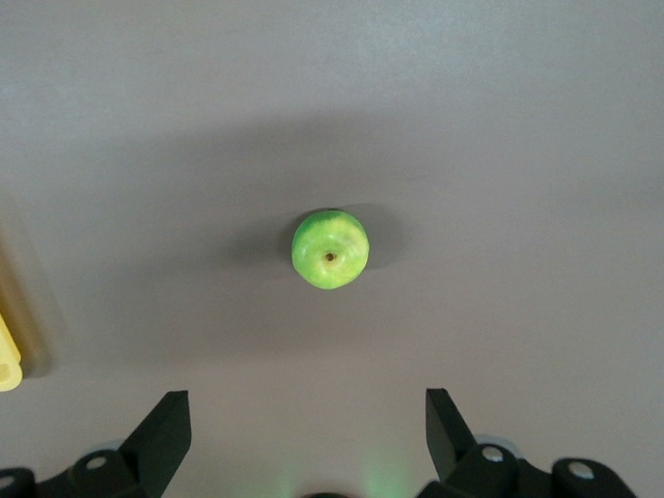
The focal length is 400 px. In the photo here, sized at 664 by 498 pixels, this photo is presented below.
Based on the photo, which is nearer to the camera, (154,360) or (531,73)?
(531,73)

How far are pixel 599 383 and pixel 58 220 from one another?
2.317ft

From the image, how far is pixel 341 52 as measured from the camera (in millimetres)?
383

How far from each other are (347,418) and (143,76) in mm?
492

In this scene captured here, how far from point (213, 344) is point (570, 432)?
510mm

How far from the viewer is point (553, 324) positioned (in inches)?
19.39

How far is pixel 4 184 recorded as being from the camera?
1.472ft

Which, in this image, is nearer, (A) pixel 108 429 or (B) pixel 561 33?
(B) pixel 561 33

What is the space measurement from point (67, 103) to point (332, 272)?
32.5 centimetres

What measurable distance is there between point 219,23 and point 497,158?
1.003ft

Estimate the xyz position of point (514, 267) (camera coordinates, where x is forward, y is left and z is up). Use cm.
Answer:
(46.4, -20.9, -1.9)

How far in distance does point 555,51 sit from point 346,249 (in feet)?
0.894

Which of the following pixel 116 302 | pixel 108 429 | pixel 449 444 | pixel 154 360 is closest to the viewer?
pixel 449 444

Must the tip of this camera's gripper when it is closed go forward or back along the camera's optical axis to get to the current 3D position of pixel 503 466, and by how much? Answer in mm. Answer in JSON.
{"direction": "back", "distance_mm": 65}

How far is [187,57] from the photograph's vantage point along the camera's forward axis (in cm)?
39.1

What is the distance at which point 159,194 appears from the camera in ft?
1.467

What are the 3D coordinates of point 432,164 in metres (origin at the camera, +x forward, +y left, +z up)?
(0.422, -0.103, 0.091)

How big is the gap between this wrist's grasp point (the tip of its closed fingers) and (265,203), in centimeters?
31.2

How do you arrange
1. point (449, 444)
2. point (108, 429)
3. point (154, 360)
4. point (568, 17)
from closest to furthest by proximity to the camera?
point (449, 444) < point (568, 17) < point (154, 360) < point (108, 429)

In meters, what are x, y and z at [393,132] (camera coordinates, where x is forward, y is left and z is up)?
(0.411, -0.061, 0.121)

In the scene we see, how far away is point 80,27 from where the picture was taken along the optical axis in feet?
1.260

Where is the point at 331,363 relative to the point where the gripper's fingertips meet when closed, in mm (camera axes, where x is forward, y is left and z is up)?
(366, -7, -89)

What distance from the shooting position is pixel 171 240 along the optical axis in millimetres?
468

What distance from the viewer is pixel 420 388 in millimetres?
540

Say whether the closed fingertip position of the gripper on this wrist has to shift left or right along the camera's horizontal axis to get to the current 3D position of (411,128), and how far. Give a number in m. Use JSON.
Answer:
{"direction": "right", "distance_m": 0.089}

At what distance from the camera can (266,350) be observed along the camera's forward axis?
52.5cm
